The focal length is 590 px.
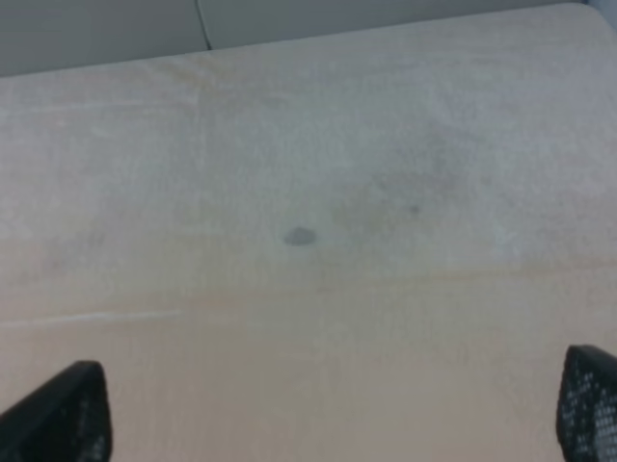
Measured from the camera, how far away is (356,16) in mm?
657

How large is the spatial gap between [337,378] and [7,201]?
0.344 meters

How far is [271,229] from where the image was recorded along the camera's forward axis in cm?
47.6

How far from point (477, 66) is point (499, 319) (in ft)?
0.992

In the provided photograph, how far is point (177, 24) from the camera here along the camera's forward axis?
2.123ft

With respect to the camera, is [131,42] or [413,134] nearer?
[413,134]

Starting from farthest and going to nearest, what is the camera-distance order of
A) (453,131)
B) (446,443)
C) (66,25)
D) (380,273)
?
(66,25), (453,131), (380,273), (446,443)

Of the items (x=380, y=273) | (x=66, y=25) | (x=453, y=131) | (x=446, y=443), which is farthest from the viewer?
(x=66, y=25)

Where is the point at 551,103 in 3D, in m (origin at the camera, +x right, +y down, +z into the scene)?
(0.224, -0.120, 0.550)

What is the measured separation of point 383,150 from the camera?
20.76 inches

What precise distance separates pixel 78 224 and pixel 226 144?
14.9 cm

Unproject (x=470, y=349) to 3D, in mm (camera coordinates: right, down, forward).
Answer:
(106, 78, 390)

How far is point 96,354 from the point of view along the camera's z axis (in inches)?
16.35

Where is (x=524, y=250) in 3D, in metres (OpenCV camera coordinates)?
(0.159, 0.014, 0.439)

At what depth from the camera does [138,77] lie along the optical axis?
642mm

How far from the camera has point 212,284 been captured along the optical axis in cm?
44.6

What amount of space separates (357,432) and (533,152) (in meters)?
0.292

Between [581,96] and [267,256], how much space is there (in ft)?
1.099

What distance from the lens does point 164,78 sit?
63.6 centimetres

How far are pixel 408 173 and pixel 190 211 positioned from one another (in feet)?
0.620

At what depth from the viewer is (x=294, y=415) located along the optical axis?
0.373m

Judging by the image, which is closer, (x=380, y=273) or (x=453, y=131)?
(x=380, y=273)

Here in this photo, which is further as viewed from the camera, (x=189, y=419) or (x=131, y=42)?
(x=131, y=42)
